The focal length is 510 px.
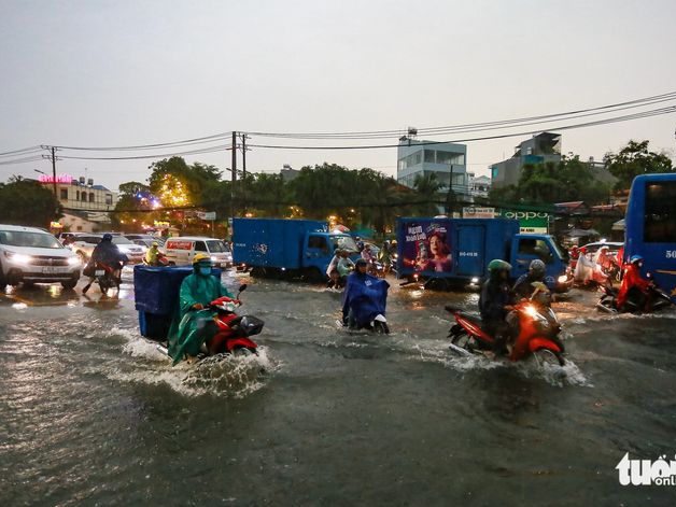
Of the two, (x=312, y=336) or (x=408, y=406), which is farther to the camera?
(x=312, y=336)

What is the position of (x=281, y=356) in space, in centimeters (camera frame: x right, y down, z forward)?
(-79, 146, 721)

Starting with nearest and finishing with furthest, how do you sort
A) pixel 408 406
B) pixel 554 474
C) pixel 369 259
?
1. pixel 554 474
2. pixel 408 406
3. pixel 369 259

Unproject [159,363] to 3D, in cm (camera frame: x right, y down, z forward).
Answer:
(-233, 144, 676)

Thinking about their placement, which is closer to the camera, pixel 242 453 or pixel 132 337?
pixel 242 453

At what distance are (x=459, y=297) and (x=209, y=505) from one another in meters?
12.3

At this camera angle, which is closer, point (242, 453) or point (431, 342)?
point (242, 453)

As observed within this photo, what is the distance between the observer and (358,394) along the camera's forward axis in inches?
215

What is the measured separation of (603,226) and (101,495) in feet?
127

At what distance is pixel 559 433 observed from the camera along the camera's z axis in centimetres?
432

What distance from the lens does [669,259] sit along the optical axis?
11502mm

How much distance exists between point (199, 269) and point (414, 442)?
3437 millimetres

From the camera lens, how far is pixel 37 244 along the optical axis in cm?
1449

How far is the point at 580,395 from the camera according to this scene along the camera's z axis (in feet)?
17.6

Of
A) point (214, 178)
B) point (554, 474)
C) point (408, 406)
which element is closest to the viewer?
point (554, 474)

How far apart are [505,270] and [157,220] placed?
183 ft

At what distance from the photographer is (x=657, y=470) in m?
3.60

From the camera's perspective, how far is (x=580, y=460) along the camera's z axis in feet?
12.5

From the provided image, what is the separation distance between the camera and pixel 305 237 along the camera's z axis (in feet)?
61.5

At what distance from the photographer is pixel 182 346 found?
19.0 ft

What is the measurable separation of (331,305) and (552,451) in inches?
352

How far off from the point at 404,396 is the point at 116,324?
6.45 metres

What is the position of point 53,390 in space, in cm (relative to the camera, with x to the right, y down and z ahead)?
(-311, 149, 568)
